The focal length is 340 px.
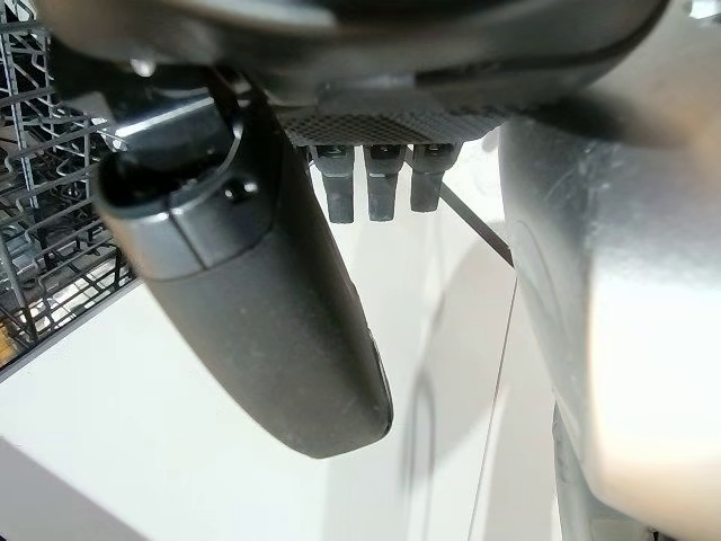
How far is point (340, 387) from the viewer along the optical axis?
70 millimetres

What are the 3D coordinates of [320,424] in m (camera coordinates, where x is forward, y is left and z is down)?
(0.075, 0.009, 0.032)

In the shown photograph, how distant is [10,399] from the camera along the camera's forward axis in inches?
9.21

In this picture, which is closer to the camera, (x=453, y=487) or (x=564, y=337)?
(x=564, y=337)

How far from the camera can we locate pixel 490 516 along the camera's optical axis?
0.400 m

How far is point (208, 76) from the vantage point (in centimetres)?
4.4

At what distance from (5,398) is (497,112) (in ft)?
1.117

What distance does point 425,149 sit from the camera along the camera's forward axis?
0.446 feet

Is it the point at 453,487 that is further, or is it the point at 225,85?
the point at 453,487

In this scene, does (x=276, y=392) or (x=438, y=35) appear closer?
(x=438, y=35)

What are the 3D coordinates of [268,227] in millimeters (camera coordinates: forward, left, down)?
(48, 13, -8)

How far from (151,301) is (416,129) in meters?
0.333

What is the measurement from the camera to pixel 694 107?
5.0 cm

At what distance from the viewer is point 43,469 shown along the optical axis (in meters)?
0.222

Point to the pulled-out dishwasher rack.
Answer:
(33,169)

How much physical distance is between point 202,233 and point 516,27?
0.152 feet

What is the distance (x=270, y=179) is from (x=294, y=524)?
0.327 metres

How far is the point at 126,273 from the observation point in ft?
1.164
